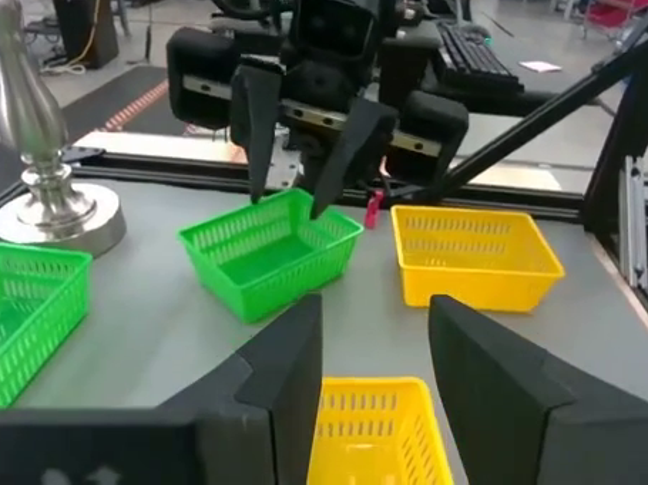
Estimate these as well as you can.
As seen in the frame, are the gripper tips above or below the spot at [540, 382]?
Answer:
The gripper tips appear above the spot at [540, 382] in the frame.
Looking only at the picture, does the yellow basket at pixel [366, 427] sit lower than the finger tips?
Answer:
Yes.
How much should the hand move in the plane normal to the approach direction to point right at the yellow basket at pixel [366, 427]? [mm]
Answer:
Go 10 millimeters right and 177 millimeters down.
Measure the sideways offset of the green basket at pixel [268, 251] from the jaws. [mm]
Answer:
Close to 87 millimeters left.
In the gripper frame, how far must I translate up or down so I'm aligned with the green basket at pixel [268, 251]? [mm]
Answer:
The gripper should go 140 millimeters down.
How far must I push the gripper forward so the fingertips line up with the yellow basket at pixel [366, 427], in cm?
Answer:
About 15.4 centimeters, forward only.
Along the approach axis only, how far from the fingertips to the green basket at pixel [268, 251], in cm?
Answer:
Still 38.3 centimeters.
